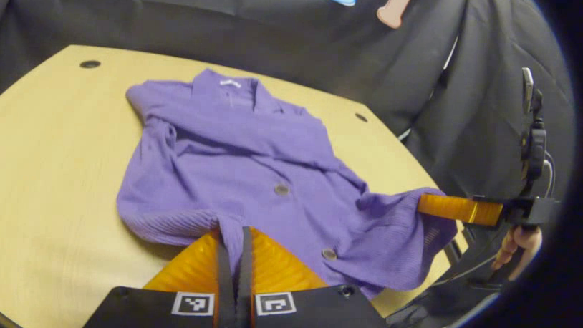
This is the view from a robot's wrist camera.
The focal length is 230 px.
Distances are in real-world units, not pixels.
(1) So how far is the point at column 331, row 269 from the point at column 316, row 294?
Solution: about 245 millimetres
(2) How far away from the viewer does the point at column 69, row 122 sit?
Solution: about 243 millimetres
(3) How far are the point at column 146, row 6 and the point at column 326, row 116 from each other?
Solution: about 701 millimetres
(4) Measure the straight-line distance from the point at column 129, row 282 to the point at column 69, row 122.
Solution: about 316 millimetres
